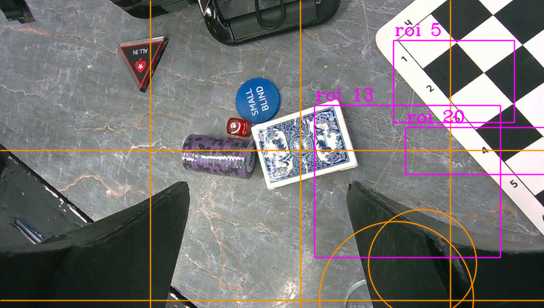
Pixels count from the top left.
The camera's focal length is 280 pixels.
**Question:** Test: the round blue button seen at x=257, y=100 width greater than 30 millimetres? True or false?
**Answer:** True

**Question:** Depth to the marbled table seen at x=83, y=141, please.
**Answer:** 350 millimetres

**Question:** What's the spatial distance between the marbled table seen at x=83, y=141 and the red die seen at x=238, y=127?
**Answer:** 214 millimetres

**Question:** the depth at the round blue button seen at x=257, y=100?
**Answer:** 295 millimetres

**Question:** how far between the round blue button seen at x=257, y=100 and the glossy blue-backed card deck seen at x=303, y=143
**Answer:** 71 millimetres

